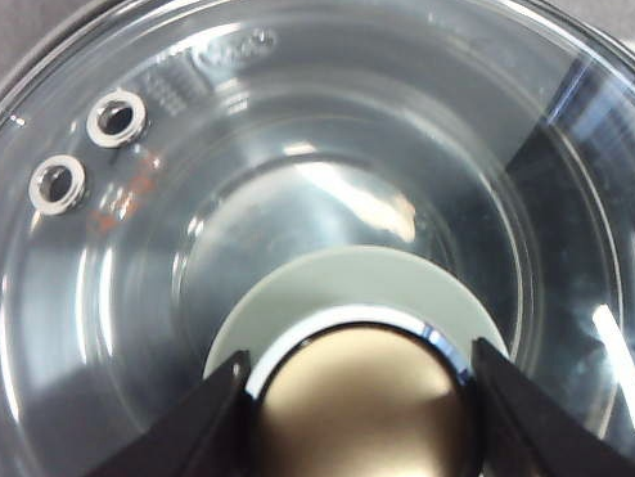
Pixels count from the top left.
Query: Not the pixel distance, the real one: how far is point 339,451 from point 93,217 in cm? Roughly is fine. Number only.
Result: 15
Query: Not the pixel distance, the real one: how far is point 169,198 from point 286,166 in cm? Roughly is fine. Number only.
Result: 5
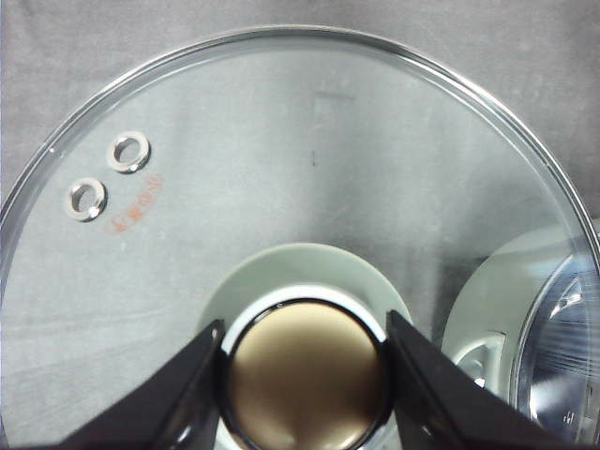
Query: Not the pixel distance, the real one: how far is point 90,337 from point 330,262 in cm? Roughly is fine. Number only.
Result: 34
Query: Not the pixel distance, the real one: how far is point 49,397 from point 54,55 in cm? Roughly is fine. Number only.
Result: 32
